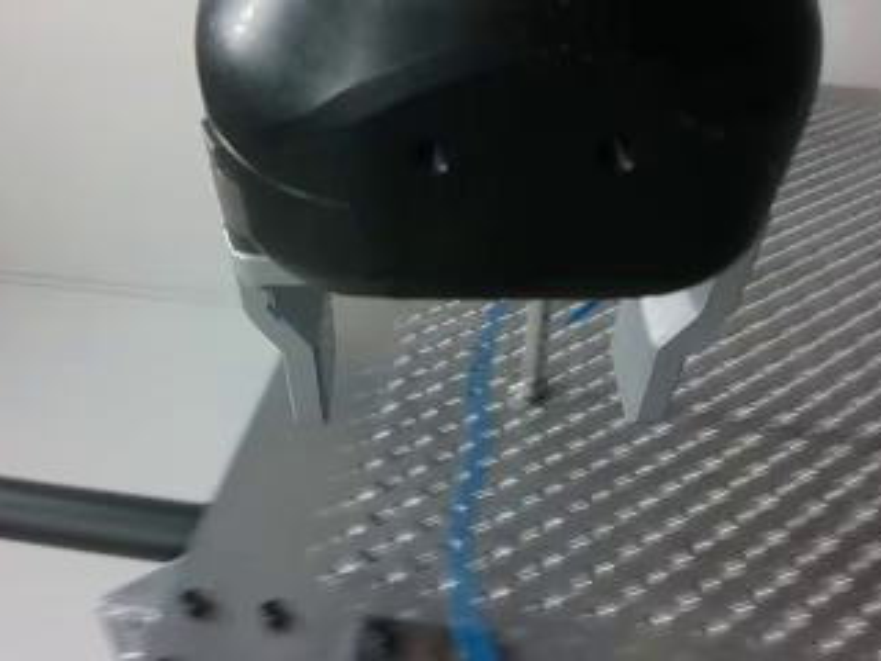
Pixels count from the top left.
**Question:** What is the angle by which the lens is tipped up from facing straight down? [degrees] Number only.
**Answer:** 55

